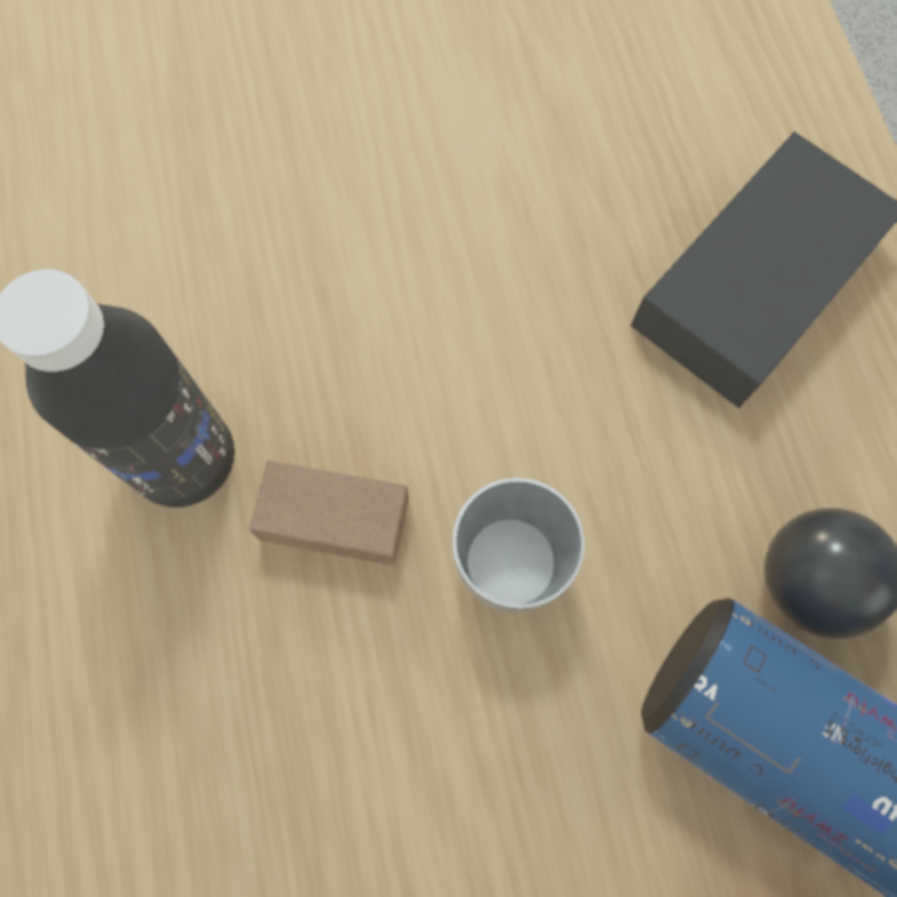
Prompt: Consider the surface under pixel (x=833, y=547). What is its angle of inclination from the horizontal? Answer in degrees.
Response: 24

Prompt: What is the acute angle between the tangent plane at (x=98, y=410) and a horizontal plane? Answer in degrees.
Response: 67

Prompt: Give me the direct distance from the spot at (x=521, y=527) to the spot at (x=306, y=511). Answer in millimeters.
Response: 100

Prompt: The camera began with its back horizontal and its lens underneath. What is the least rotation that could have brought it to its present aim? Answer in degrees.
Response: 18

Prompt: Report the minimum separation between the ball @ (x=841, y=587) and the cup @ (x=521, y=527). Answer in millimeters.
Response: 83

